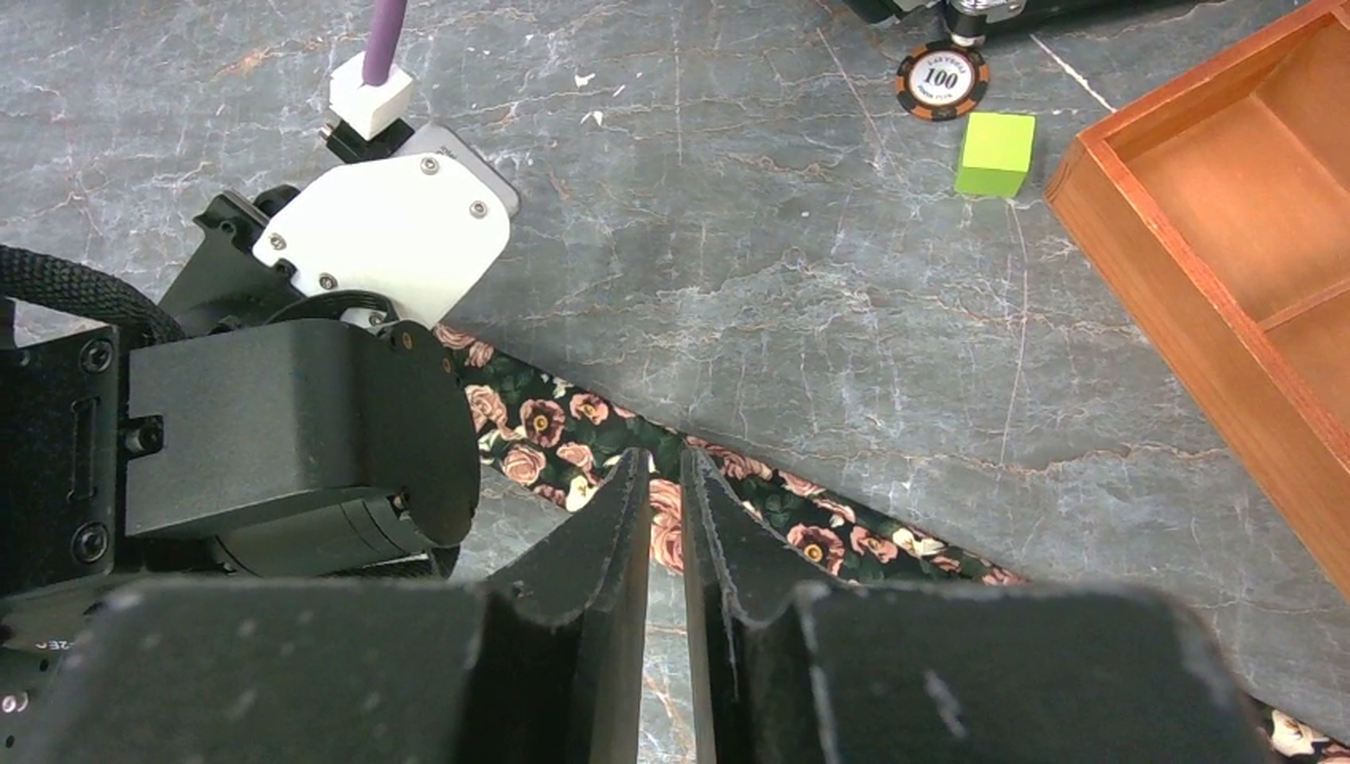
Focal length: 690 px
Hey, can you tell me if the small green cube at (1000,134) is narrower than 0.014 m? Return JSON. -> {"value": false}
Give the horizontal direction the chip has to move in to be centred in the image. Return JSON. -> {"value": "left"}
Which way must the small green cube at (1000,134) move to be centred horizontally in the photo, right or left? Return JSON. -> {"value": "left"}
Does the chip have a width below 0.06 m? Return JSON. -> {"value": true}
